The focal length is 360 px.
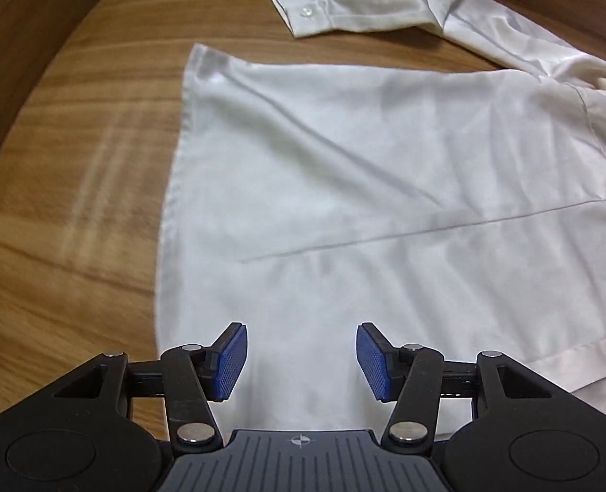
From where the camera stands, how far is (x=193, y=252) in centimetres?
21.9

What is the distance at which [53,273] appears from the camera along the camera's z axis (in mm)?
217

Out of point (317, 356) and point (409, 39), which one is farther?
point (409, 39)

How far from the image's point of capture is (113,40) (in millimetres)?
310

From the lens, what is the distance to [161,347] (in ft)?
0.644

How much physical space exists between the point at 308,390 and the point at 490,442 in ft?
0.466

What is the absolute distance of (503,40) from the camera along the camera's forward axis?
0.280 meters

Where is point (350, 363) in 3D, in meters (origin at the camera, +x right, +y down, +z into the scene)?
(0.027, 0.066, 0.191)

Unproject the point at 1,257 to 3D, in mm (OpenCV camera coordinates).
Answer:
(-256, 10, 221)

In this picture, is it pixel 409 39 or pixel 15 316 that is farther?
pixel 409 39

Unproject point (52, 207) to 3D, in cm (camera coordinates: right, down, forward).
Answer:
(-20.4, -3.1, 23.7)

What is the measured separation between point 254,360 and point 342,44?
27.5cm

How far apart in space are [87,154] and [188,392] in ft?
0.863

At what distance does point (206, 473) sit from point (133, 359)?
0.174m

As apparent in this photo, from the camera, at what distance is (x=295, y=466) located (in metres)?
0.052

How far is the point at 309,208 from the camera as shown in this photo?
0.228 metres

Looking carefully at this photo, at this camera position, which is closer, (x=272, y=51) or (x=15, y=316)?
(x=15, y=316)

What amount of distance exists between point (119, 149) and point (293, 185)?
5.84 inches

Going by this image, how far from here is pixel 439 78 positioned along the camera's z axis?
264 mm

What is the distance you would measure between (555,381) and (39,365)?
35.0 centimetres

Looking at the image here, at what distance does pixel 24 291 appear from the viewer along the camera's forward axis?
8.30 inches
